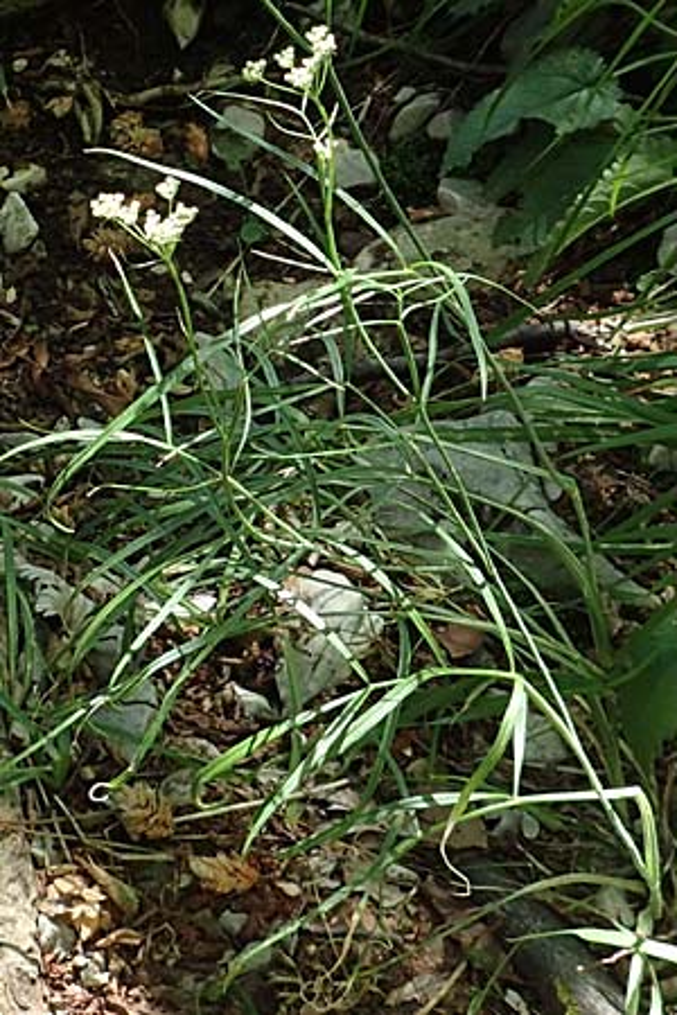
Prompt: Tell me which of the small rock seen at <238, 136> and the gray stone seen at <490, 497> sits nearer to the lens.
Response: the gray stone

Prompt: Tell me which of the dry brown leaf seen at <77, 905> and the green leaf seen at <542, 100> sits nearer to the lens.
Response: the dry brown leaf

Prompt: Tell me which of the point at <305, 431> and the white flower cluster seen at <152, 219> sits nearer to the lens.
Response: the white flower cluster seen at <152, 219>

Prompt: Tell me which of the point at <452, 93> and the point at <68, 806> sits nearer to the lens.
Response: the point at <68, 806>

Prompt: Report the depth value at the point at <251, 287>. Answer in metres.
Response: 1.93 metres

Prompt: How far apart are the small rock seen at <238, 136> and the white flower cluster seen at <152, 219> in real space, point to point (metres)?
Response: 0.74 metres

